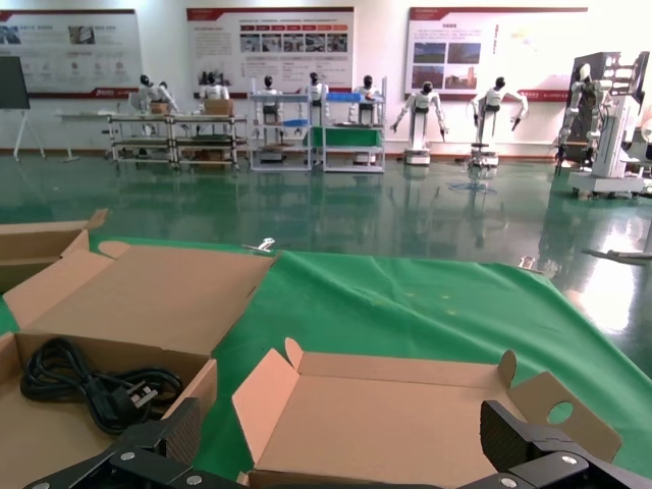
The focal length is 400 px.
**Tell me the distance from the viewpoint to pixel (542, 160). Answer in feet.**
approximately 18.1ft

**Answer this for the image: pixel (370, 146) closer to the camera than pixel (580, 422)? (Y/N)**
N

**Let me check the distance from pixel (73, 46) to pixel (370, 146). Answer in feet.**
approximately 15.4ft

**Please compute the straight-line distance between pixel (485, 229) and pixel (542, 160). Answer in feet.**
approximately 10.3ft

**Which of pixel (158, 168) or pixel (485, 229) is the shorter distance from the camera?**
pixel (485, 229)

